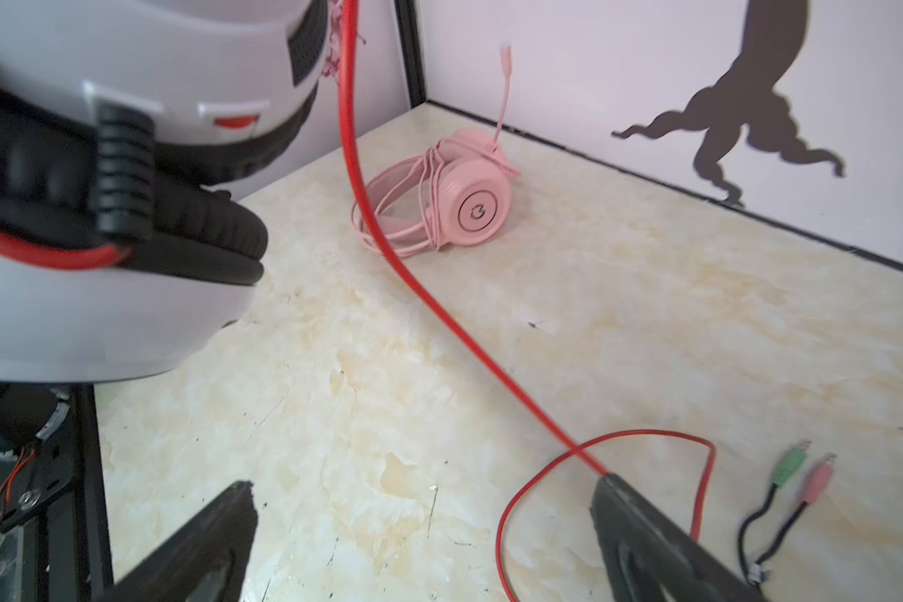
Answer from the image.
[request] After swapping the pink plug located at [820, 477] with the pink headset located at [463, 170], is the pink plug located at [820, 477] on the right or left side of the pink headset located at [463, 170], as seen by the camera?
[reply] left
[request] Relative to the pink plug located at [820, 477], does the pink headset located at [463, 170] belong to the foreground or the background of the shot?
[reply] the background
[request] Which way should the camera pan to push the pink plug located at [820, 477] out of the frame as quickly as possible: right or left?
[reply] left
